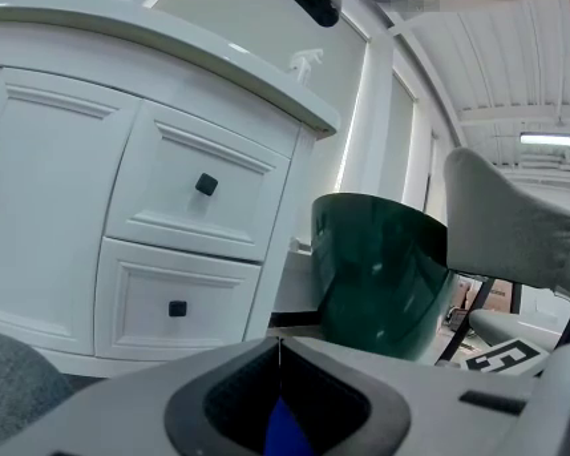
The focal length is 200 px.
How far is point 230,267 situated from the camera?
36.5 cm

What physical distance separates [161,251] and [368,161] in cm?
145.5

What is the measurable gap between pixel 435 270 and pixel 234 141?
636 mm

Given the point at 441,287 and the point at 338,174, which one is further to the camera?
the point at 338,174

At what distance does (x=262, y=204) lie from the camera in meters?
0.391

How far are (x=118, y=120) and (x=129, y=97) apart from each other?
1.65 inches

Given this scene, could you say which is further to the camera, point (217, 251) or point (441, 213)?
point (441, 213)

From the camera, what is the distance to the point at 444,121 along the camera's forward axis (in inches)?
90.73

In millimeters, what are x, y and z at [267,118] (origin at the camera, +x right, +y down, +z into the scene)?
(-34, -220, 380)

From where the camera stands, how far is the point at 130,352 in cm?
26.7

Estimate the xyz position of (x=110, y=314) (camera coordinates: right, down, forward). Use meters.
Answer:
(-0.289, 0.139, 0.250)

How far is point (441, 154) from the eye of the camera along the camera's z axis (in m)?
2.474

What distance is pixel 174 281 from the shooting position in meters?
0.309

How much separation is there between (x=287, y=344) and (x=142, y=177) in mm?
317

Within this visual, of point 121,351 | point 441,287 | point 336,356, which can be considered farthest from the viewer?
point 441,287

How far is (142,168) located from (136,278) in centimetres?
17.7

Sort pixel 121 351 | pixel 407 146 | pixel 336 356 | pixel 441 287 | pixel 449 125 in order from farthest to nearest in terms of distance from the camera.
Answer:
pixel 449 125
pixel 407 146
pixel 441 287
pixel 121 351
pixel 336 356

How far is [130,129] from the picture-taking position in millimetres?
250

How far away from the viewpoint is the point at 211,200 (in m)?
0.338

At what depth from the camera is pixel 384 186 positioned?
182.5 centimetres

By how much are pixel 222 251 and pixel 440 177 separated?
3295 mm

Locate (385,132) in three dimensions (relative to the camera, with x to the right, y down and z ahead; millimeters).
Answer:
(832, -802, 1499)
